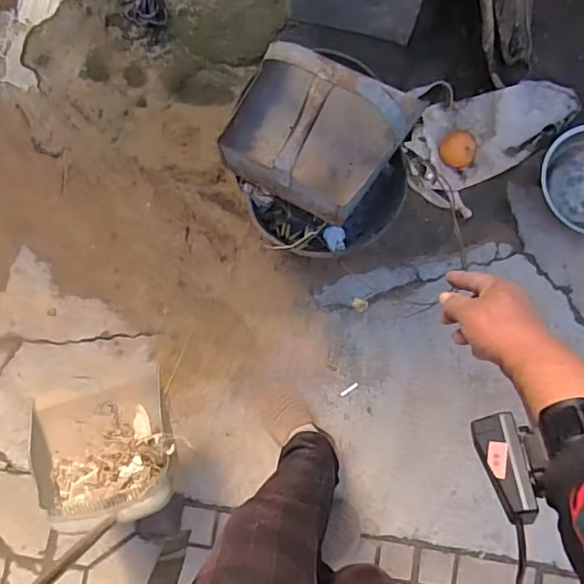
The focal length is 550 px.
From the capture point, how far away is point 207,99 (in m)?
1.187

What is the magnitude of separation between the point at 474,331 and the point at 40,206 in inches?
39.19

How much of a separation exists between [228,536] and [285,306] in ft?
1.871

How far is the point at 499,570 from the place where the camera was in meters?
1.009

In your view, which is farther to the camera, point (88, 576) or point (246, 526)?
point (88, 576)

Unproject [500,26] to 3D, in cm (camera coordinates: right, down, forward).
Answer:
(41.3, -52.5, 108.1)

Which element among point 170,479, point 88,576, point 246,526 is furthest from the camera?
point 88,576

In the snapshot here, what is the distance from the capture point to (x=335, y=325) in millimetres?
1125

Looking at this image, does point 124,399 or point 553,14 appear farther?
point 553,14

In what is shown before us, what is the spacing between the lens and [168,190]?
1166 millimetres

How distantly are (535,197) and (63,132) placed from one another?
1019mm

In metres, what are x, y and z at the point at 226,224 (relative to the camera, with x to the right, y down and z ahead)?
(-0.138, -0.144, 1.159)

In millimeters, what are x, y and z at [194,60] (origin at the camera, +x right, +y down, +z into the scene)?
(-212, -503, 1189)

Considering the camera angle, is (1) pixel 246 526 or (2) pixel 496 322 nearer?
(2) pixel 496 322

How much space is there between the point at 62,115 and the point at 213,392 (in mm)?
675

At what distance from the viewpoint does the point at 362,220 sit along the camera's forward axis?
100.2 cm

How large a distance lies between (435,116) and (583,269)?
443 mm

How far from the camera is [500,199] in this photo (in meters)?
1.163

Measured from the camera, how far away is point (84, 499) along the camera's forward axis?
889 millimetres

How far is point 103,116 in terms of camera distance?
1.175 meters

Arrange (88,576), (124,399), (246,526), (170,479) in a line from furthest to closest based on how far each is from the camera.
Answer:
1. (88,576)
2. (124,399)
3. (170,479)
4. (246,526)

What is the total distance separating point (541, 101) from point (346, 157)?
53.2 cm

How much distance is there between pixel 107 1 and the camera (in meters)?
1.203
